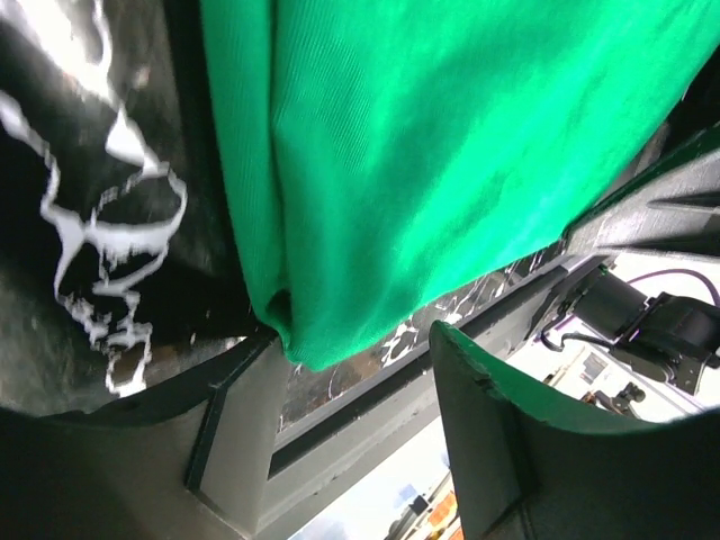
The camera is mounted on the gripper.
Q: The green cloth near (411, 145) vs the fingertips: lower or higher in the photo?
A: higher
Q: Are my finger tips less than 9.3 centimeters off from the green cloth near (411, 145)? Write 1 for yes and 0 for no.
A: 1
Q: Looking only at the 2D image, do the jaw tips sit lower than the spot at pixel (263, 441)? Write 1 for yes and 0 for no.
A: 0
